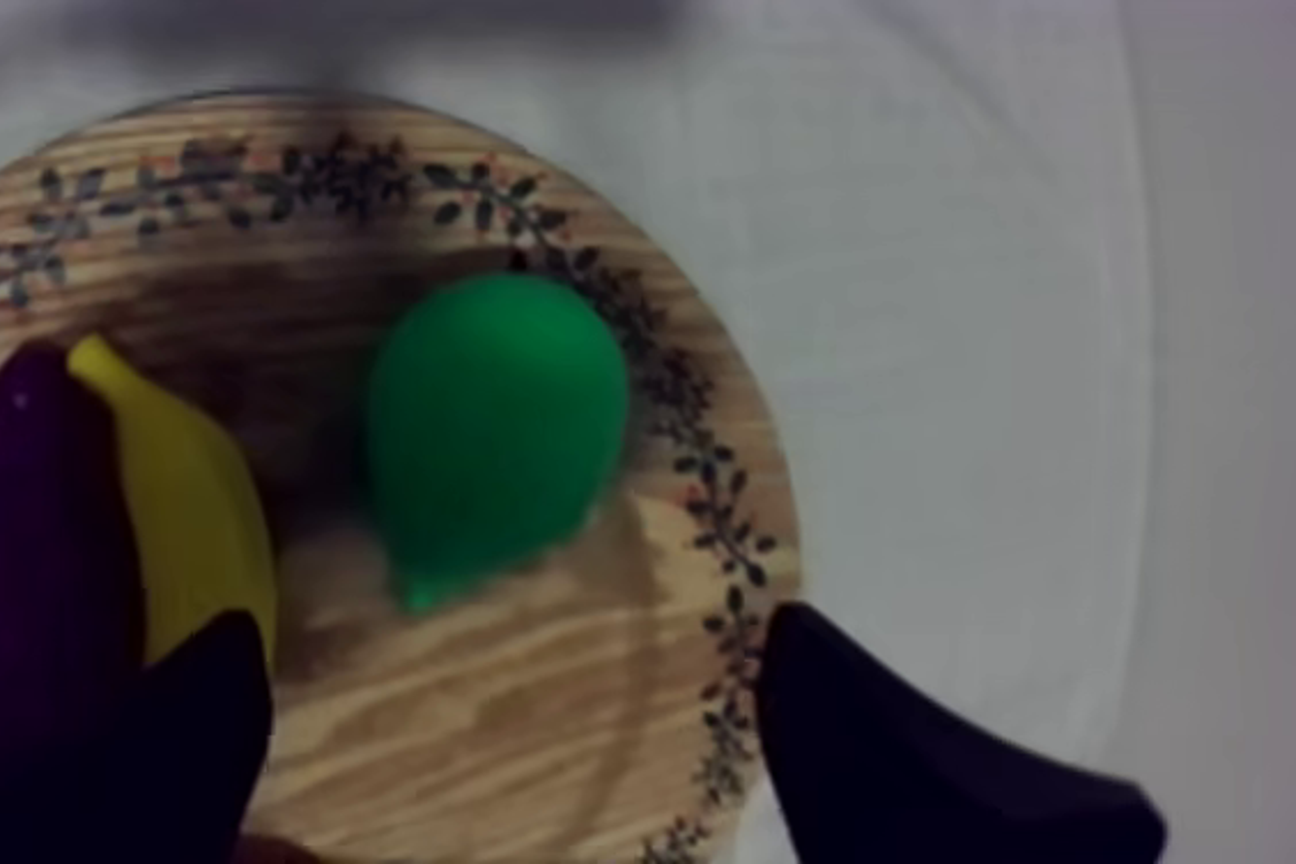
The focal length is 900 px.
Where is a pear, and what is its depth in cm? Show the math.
Position in the image: (492, 437)
Edges: (452, 286), (537, 555)
Size in the image = √((537 − 452)² + (555 − 286)²) = 282 px
Physical size ≈ 6.0 cm
Depth = focal length × physical size ÷ size in the image = 900 × 6.0 ÷ 282 = 19.1 cm
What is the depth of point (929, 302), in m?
0.28
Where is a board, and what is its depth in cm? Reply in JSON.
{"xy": [281, 171], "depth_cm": 20.1}
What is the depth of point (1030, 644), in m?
0.33
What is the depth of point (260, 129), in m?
0.20
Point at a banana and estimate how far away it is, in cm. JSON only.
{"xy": [178, 506], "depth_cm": 19.0}
